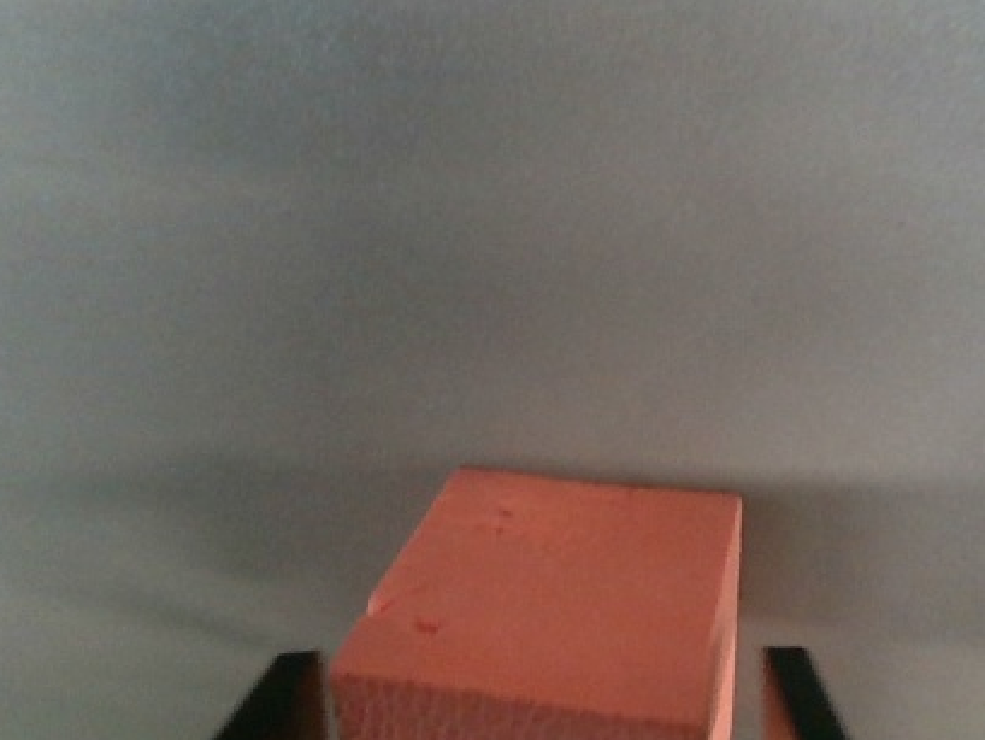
> tool tip to the orange block at 555,630, in tool frame
right by 0.1in, up by 0.7in, back by 0.8in
